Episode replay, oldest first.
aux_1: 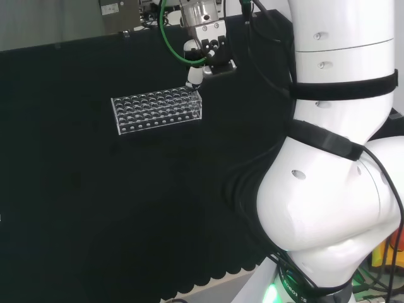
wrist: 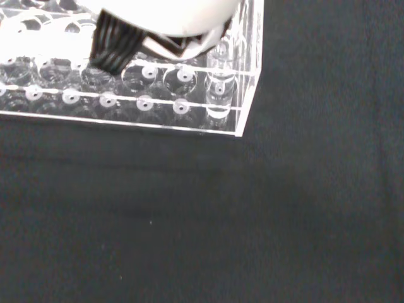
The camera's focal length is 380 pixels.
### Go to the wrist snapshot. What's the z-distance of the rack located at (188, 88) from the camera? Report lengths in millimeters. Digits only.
255

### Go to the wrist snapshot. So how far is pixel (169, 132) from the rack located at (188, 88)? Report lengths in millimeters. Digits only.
33

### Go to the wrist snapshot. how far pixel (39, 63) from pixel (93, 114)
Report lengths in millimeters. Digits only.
50

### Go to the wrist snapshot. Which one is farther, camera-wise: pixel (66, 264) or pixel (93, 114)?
pixel (93, 114)

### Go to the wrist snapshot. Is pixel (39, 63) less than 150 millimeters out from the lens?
No.

